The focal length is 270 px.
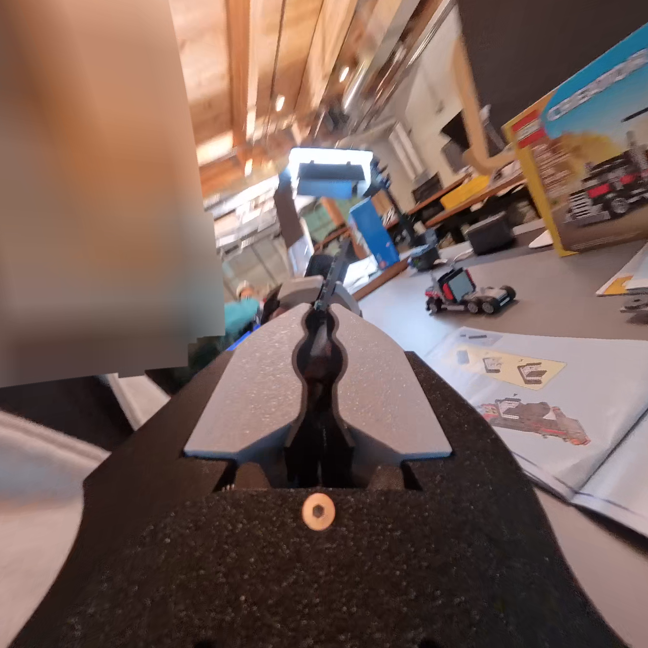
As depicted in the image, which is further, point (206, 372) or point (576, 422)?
point (576, 422)

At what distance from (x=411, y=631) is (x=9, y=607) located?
15.5cm

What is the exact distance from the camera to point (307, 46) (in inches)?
142.85

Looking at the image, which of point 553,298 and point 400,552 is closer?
point 400,552

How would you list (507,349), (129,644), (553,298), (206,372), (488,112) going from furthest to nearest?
1. (488,112)
2. (553,298)
3. (507,349)
4. (206,372)
5. (129,644)

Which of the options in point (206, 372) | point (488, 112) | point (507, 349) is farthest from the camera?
point (488, 112)

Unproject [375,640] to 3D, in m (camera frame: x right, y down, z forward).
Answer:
(0.007, 0.043, 0.037)

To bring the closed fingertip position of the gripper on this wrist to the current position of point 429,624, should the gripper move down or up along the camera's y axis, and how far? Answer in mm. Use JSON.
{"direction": "down", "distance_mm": 51}

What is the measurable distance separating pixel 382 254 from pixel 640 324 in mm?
727

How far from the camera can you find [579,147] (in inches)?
11.81

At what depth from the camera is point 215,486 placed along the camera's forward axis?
0.057 meters

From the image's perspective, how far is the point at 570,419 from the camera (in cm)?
17.0

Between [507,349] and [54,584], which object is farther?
[507,349]

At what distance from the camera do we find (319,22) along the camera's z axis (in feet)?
10.928

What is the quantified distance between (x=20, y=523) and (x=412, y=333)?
1.338 ft

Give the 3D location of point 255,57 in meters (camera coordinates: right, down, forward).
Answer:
(-0.713, -2.790, 2.851)

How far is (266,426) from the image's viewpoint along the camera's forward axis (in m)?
0.069

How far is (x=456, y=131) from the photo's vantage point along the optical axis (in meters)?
1.648

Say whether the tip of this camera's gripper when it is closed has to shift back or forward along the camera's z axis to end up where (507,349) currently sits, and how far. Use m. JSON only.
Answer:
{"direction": "forward", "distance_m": 0.118}

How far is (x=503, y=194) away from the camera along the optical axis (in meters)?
1.778

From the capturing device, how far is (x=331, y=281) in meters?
0.151

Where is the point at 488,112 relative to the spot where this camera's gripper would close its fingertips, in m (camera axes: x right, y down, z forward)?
(0.276, -0.344, 0.308)

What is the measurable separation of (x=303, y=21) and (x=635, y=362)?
4778 mm

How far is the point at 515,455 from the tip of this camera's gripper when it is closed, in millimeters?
152

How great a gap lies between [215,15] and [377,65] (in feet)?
6.488

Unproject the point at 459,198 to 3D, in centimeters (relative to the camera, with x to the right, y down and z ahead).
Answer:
(102.6, -94.9, 205.9)

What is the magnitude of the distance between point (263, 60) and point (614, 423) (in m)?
4.774
